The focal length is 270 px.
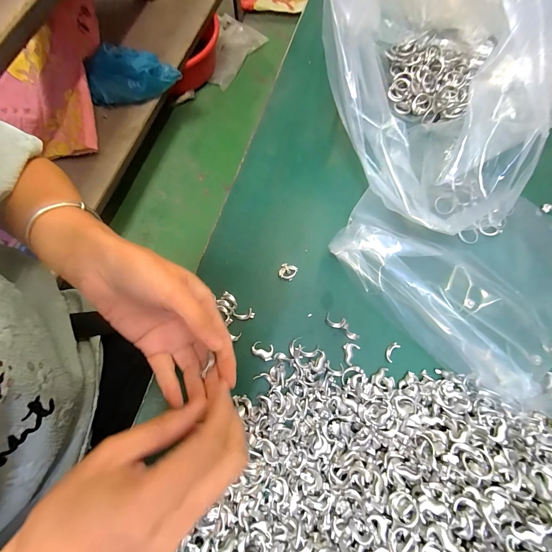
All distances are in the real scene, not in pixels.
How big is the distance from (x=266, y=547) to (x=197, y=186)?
1.09 metres

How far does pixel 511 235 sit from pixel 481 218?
3.6 cm

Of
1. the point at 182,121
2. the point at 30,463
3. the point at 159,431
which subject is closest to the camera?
the point at 159,431

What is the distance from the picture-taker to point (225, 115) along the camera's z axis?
3.875 feet

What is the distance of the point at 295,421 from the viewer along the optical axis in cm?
23.4

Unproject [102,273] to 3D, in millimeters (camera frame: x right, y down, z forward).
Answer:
(-119, -2, 185)

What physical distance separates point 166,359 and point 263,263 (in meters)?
0.12

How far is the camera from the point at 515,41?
163 millimetres

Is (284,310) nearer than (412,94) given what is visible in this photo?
Yes

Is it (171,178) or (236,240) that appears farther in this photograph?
(171,178)

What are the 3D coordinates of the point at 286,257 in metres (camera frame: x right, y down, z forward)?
(0.010, -0.019, 0.278)

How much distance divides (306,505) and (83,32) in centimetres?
142.9

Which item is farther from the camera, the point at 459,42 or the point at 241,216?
the point at 459,42

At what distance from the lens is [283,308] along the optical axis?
263 mm

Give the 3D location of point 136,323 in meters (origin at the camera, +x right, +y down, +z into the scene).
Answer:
(-0.104, 0.036, 0.202)

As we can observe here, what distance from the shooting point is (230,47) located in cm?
121.3

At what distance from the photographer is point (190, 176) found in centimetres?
108.3

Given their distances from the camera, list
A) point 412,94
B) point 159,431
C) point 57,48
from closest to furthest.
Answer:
point 159,431 → point 412,94 → point 57,48

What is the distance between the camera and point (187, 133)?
119.6 cm

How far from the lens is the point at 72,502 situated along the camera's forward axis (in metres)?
0.13

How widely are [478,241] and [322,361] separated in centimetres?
20.8

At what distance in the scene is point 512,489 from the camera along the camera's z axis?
18.8 centimetres

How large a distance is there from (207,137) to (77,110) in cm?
48.4
